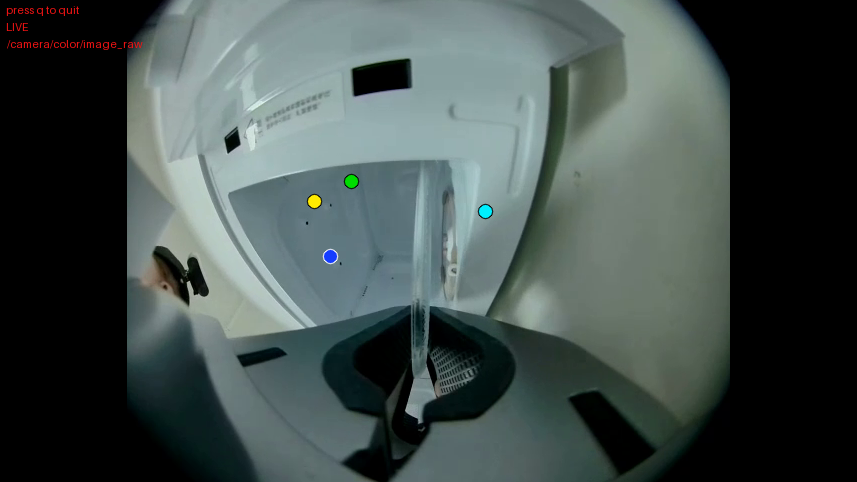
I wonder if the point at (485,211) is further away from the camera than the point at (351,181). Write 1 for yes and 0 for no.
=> 0
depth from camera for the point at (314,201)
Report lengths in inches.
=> 7.7 in
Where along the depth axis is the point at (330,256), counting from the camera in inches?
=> 9.5 in
